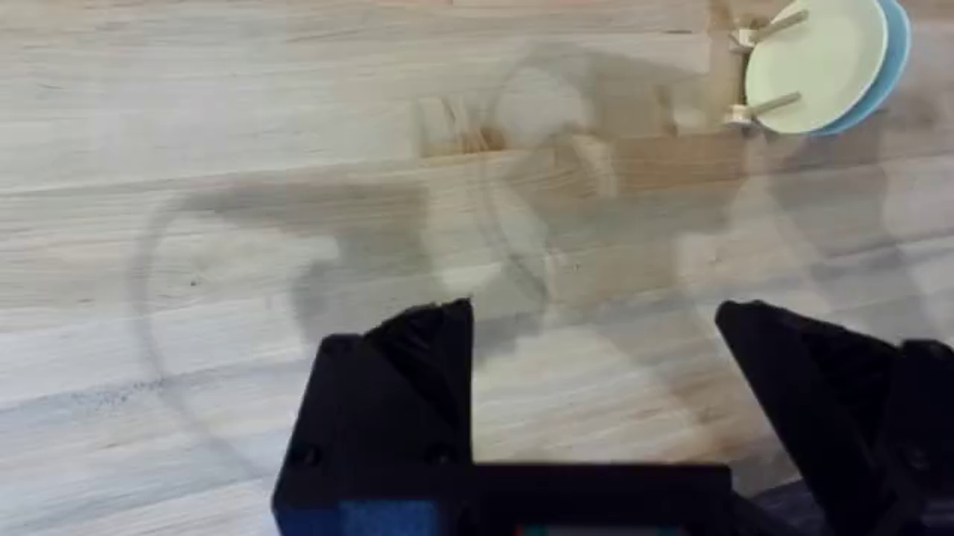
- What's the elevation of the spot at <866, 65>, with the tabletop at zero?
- It's 110mm up.
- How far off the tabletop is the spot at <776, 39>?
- Its height is 37mm.
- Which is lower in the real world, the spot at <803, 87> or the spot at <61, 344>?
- It's the spot at <61, 344>.
